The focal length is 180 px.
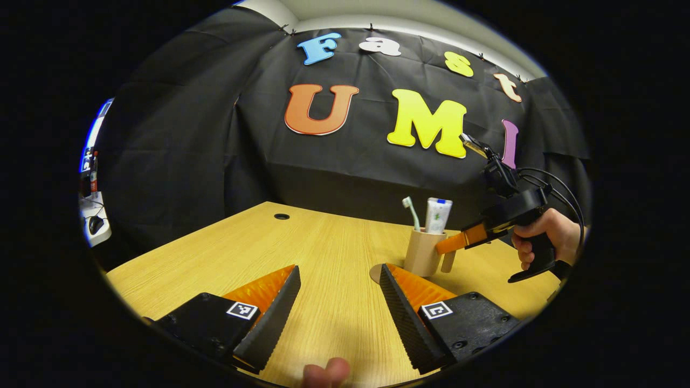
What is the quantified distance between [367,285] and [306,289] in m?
0.108

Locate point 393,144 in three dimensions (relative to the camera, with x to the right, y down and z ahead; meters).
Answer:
(0.197, -0.248, 0.619)

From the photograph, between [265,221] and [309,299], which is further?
[265,221]

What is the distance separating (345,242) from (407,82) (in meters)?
0.792

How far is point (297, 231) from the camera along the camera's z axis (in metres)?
0.472

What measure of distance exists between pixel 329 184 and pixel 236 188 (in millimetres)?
403

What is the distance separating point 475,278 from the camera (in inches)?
11.38

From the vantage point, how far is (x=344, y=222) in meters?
0.611

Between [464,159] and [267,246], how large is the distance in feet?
2.674

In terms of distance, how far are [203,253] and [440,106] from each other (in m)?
0.977

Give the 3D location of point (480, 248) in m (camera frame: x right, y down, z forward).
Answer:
(0.519, 0.205, 0.479)

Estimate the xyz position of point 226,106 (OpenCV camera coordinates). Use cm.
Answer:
(-48.3, -44.4, 49.4)

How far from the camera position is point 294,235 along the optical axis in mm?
442

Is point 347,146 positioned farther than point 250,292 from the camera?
Yes

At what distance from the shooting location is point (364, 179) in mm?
639

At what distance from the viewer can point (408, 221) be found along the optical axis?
0.678 meters

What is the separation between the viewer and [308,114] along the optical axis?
617 millimetres

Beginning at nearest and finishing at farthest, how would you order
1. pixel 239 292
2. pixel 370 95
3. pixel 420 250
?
1. pixel 239 292
2. pixel 420 250
3. pixel 370 95

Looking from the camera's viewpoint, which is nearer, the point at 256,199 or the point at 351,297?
the point at 351,297

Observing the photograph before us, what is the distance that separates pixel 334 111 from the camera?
2.008 feet

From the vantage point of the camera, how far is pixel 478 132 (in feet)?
1.862

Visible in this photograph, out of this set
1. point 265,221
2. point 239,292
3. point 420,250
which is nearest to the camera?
point 239,292

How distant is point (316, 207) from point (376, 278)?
44.6 cm
